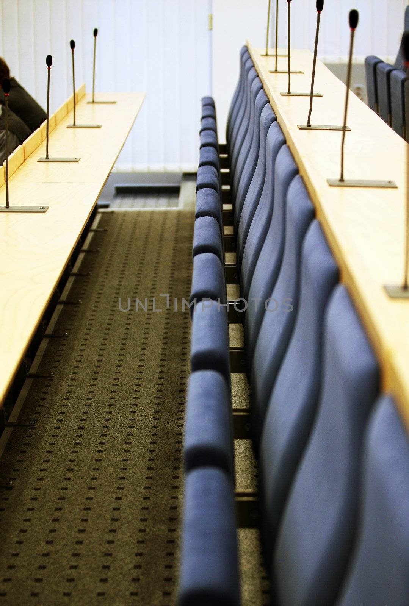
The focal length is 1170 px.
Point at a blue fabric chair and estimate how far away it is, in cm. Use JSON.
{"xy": [295, 386], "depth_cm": 230.7}
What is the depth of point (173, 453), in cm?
342.1
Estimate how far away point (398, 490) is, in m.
1.72
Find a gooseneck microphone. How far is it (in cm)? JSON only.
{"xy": [405, 285], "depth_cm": 208.8}
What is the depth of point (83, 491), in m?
3.21
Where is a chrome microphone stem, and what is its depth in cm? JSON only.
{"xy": [346, 100], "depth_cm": 279.6}
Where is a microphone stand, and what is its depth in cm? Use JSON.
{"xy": [344, 128], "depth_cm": 276.3}
